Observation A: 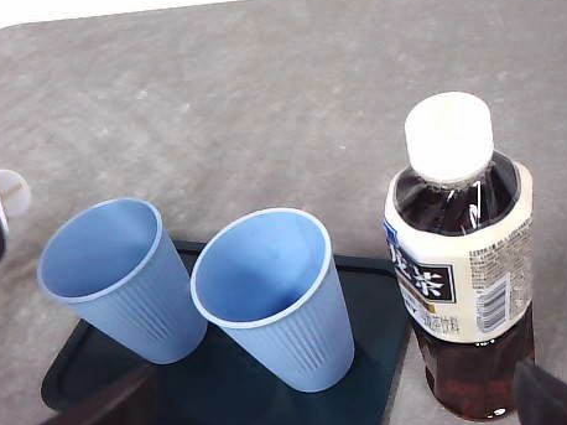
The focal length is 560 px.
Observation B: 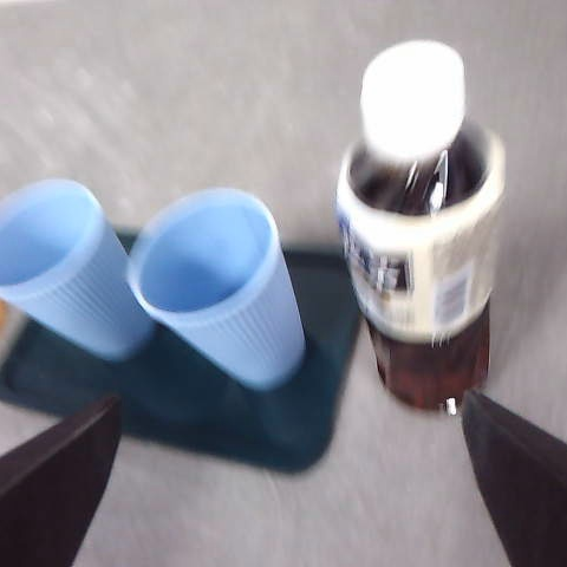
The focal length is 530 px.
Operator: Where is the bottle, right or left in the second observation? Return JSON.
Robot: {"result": "right"}
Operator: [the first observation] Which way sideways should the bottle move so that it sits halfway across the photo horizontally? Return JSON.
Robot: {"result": "left"}
